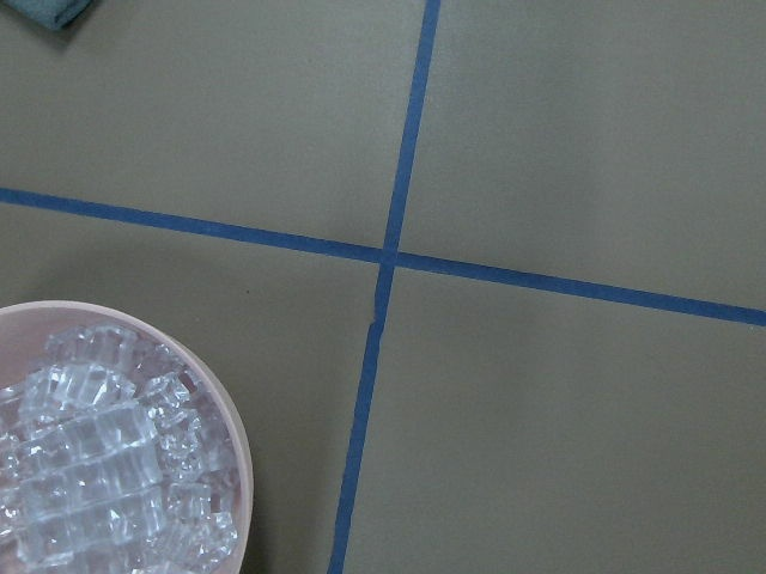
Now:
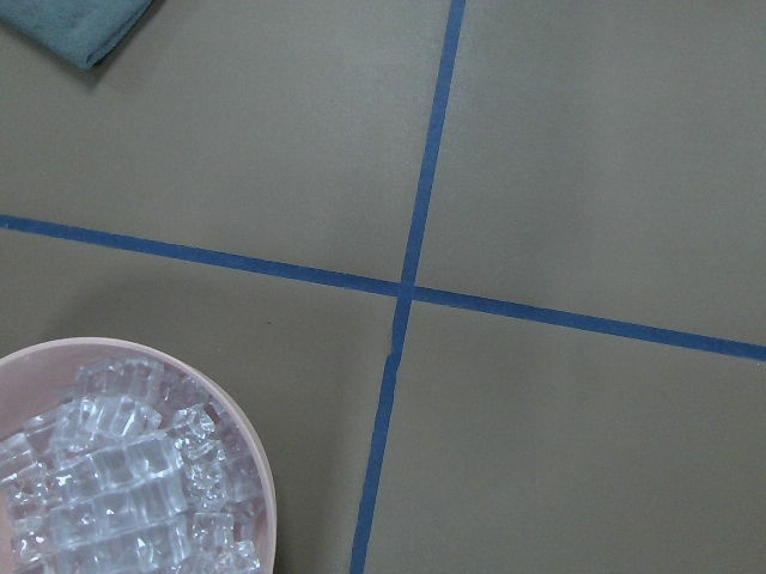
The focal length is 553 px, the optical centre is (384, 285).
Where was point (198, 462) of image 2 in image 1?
[171, 431]
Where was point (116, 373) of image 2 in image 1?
[86, 341]
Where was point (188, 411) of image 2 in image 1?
[161, 379]
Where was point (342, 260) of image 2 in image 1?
[323, 226]
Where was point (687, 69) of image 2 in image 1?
[680, 25]
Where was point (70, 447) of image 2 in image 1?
[40, 418]
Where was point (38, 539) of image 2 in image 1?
[9, 513]
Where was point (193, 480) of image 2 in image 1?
[167, 450]
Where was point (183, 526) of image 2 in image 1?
[158, 498]
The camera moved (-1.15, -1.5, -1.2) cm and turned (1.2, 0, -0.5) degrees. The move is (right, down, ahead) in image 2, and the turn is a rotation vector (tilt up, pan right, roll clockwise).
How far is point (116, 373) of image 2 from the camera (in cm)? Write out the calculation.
Match in image 1: (86, 341)
Lens distortion: small
Without the rotation = (86, 341) rotated by (-1.2, 0, 0.5) degrees = (85, 350)
Shift in x = 85 - 116 = -31 px
Pixels from centre = 85 - 384 = -299 px
Depth = (focal length × move right - pixels from centre × move ahead) / shift = (553 × (-1.15) - (-299) × (-1.2)) / (-31) = (-635.95 - 358.8) / (-31) = -994.75 / (-31) = 32.1 cm
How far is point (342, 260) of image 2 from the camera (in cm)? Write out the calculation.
Match in image 1: (323, 226)
Lens distortion: small
Without the rotation = (323, 226) rotated by (-1.2, 0, 0.5) degrees = (324, 237)
Shift in y = 237 - 260 = -23 px
Pixels from centre = 237 - 285 = -48 px
Depth = (focal length × move down - pixels from centre × move ahead) / shift = (553 × (-1.5) - (-48) × (-1.2)) / (-23) = (-829.5 - 57.6) / (-23) = -887.1 / (-23) = 38.6 cm
